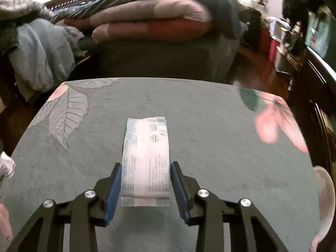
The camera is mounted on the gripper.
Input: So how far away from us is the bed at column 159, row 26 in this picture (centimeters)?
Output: roughly 40.1 cm
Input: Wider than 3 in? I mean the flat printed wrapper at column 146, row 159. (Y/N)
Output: N
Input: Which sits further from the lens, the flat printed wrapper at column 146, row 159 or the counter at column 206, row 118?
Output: the counter
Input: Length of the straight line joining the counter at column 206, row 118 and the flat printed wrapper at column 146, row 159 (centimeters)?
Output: roughly 13.2 cm
